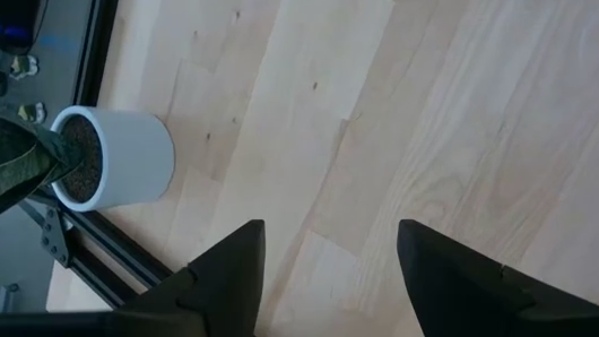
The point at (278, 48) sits 0.305 m from the camera.
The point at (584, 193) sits 0.209 m from the camera.
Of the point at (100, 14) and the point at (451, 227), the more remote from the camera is the point at (100, 14).
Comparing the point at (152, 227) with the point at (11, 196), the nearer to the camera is the point at (11, 196).
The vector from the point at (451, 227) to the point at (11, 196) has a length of 0.313 m.
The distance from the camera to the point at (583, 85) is 0.207 m.
